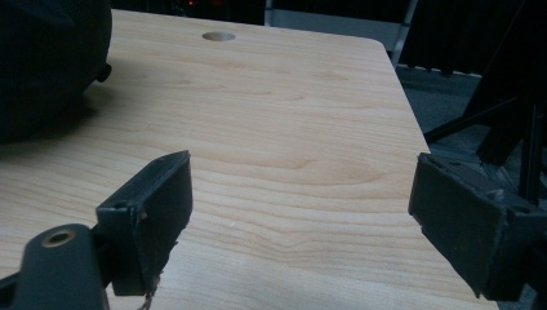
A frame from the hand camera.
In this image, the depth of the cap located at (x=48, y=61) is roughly 0.163 meters.
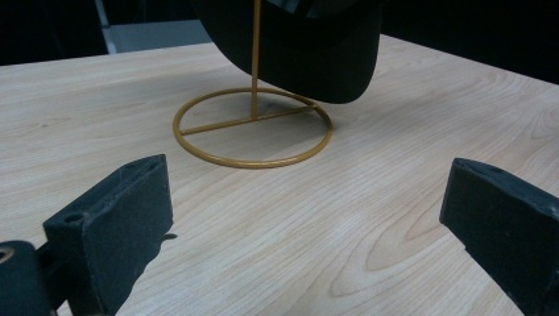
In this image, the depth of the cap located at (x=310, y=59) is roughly 0.243 meters.
